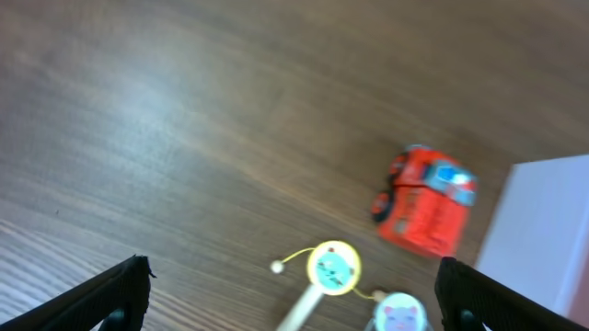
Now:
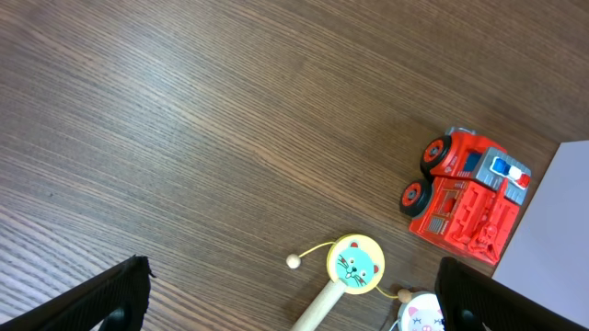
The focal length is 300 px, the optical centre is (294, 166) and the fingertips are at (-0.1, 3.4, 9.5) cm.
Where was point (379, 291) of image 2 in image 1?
[356, 292]
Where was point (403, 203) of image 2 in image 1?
[373, 211]
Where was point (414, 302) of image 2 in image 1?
[388, 302]
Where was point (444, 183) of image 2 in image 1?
[404, 191]
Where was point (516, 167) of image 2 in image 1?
[461, 175]
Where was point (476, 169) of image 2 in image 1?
[428, 178]
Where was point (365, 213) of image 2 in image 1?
[341, 222]
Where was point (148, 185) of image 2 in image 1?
[146, 201]
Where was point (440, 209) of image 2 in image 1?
[402, 213]
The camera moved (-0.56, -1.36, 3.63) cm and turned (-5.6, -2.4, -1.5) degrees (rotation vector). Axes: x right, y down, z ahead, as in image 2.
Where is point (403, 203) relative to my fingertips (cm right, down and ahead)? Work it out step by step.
Same point in image 1: (373, 211)
Lens distortion: small
With the camera's turn undone = (373, 211) rotated by (5.6, 2.4, 1.5) degrees = (385, 184)
Shift in y = 184 - 203 = -19 px
Pixels from centre = 184 - 166 = 18 px
Depth = (focal length * move down - pixels from centre * move ahead) / shift = (300 * (-1.36) - 18 * 3.63) / (-19) = (-408 - 65.34) / (-19) = -473.34 / (-19) = 24.9 cm
Right of the camera = (x - centre x) * depth / focal length = (403 - 294) * 24.9 / 300 = 9.0 cm
Down from the camera = (y - centre y) * depth / focal length = (203 - 166) * 24.9 / 300 = 3.1 cm
From the fingertips = (right, down, depth) - fingertips = (9.0, 3.1, 24.9) - (-0.1, 3.4, 9.5) = (9.1, -0.3, 15.4) cm
Between the fingers? no
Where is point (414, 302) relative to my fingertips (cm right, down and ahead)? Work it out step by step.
Same point in image 1: (388, 302)
Lens distortion: small
With the camera's turn undone = (388, 302) rotated by (5.6, 2.4, 1.5) degrees = (395, 272)
Shift in y = 272 - 302 = -30 px
Pixels from centre = 272 - 166 = 106 px
Depth = (focal length * move down - pixels from centre * move ahead) / shift = (300 * (-1.36) - 106 * 3.63) / (-30) = (-408 - 384.78) / (-30) = -792.78 / (-30) = 26.4 cm
Right of the camera: about 10.7 cm
Down from the camera: about 12.2 cm
From the fingertips = (right, down, depth) - fingertips = (10.7, 12.2, 26.4) - (-0.1, 3.4, 9.5) = (10.8, 8.8, 16.9) cm
Between the fingers? no
